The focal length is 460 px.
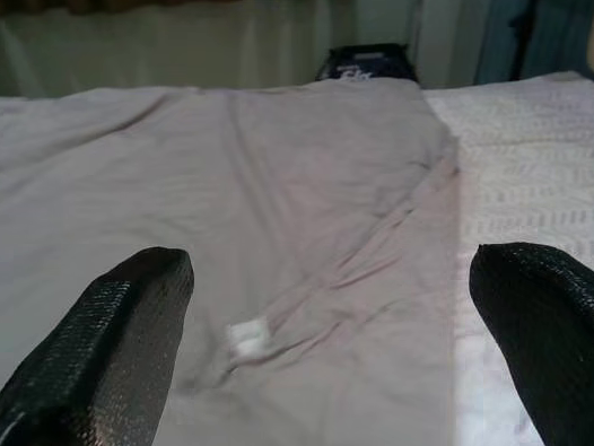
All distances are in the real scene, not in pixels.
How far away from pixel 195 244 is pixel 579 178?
61.7cm

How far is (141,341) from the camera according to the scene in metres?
0.073

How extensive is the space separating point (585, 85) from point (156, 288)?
122.2cm

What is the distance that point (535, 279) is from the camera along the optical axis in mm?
79

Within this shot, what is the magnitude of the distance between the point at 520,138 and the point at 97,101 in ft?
2.936

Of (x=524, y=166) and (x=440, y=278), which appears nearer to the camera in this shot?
(x=440, y=278)

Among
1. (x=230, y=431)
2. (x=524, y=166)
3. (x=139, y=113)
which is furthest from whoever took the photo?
(x=139, y=113)

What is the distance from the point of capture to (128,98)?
1.027m

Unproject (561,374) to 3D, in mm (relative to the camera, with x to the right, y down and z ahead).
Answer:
(43, 25, 72)

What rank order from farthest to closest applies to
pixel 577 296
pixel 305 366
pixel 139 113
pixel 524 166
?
pixel 139 113 → pixel 524 166 → pixel 305 366 → pixel 577 296

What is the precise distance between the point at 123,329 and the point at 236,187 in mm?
664

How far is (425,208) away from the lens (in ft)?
2.039

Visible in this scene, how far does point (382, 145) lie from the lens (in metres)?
0.814

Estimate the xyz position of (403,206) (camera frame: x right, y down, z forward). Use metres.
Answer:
(0.149, -0.024, 0.632)

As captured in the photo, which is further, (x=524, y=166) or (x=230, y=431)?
(x=524, y=166)

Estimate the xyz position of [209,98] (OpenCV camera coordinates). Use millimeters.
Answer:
(-201, -284, 1039)

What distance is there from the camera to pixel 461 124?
0.913m

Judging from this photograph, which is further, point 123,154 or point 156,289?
point 123,154

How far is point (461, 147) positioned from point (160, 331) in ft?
2.767

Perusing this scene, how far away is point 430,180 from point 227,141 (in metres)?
0.392

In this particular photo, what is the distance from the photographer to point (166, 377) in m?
0.088

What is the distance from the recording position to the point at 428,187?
0.653 meters

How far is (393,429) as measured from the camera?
364 millimetres
